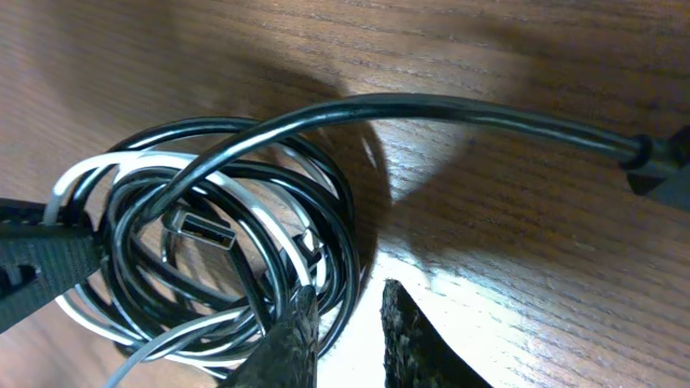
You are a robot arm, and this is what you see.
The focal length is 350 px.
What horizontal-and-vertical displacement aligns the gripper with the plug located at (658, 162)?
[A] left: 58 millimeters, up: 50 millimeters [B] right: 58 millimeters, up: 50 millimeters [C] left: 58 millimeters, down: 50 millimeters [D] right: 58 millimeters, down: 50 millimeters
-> B
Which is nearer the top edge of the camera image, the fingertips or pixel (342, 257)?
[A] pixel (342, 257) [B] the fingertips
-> A
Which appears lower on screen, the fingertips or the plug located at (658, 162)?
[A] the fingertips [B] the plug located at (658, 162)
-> A
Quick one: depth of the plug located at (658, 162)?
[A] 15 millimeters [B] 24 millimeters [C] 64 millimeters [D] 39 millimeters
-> C
